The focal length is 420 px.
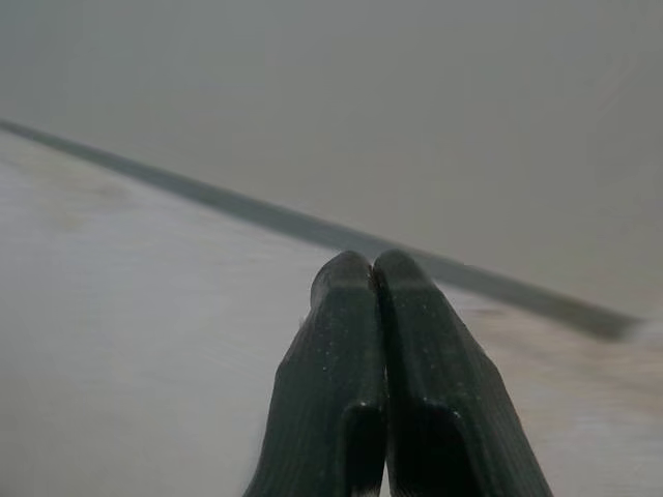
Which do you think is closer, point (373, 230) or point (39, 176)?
point (373, 230)

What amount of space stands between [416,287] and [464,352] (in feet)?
0.049

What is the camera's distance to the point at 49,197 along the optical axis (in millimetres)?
262

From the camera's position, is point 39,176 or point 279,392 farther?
point 39,176

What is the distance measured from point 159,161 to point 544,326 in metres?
0.187

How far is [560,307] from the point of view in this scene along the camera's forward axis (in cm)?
14.4

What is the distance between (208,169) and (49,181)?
13.2cm

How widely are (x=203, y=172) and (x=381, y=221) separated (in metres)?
0.090

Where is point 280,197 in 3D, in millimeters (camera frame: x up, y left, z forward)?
(20, 22, 181)

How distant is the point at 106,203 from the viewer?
0.786 ft

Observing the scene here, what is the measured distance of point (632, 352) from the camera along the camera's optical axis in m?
0.139

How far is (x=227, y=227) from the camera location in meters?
0.202

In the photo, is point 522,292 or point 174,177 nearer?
point 522,292

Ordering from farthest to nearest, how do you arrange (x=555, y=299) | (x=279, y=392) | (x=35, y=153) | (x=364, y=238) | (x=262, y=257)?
(x=35, y=153) > (x=262, y=257) > (x=364, y=238) > (x=555, y=299) > (x=279, y=392)

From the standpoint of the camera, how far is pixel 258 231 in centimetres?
19.4

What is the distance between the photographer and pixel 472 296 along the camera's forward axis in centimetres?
15.7

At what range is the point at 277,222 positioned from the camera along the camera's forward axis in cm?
18.7

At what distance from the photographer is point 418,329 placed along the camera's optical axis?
0.065 meters

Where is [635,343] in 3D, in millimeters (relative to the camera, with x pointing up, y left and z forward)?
(-33, -100, 137)

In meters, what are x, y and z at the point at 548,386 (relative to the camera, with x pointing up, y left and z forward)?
(-0.054, -0.081, 0.156)

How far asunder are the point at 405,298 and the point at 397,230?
0.300 feet

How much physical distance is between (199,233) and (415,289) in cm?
16.2

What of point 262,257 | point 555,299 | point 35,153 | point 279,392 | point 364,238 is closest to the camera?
point 279,392
